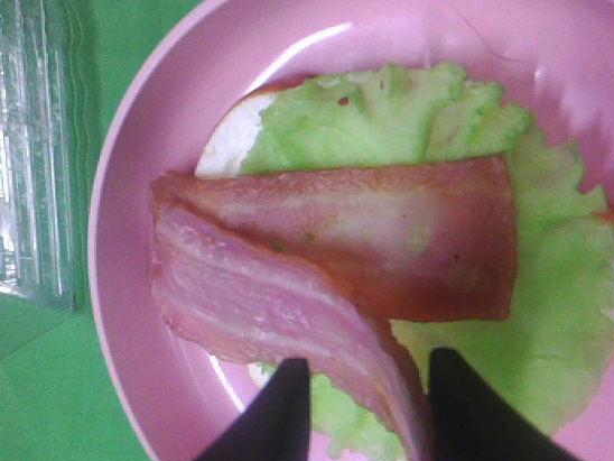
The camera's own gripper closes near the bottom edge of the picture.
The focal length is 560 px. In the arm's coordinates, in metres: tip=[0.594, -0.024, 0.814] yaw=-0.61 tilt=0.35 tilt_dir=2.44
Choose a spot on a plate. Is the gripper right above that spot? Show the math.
Plate: at (613, 75)
Where the gripper would land: (425, 343)
Error right in the picture ≈ 0.038 m
Error up in the picture ≈ 0.070 m
Picture right, in the arm's axes = (cos(yaw), sin(yaw)) = (cos(-0.61), sin(-0.61)) = (0.820, -0.573)
Picture up, in the arm's axes = (-sin(yaw), cos(yaw)) = (0.573, 0.820)
Move = error right × picture right + error up × picture up = 0.038 × (0.820, -0.573) + 0.070 × (0.573, 0.820) = (0.071, 0.036) m
Goal = tip + move = (0.594, -0.024) + (0.071, 0.036) = (0.665, 0.012) m
Length of the move = √(0.071² + 0.036²) = 0.080 m
Lined up (within 0.02 m)? 0.080 ≥ 0.02, so no
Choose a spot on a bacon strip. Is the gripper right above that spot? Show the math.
Bacon strip: at (250, 302)
Where the gripper would land: (425, 343)
Error right in the picture ≈ -0.048 m
Error up in the picture ≈ 0.009 m
Picture right, in the arm's axes = (cos(yaw), sin(yaw)) = (cos(-0.61), sin(-0.61)) = (0.820, -0.573)
Picture up, in the arm's axes = (-sin(yaw), cos(yaw)) = (0.573, 0.820)
Move = error right × picture right + error up × picture up = -0.048 × (0.820, -0.573) + 0.009 × (0.573, 0.820) = (-0.034, 0.035) m
Goal = tip + move = (0.594, -0.024) + (-0.034, 0.035) = (0.560, 0.011) m
Length of the move = √((-0.034)² + 0.035²) = 0.049 m
Lined up (within 0.02 m)? 0.049 ≥ 0.02, so no
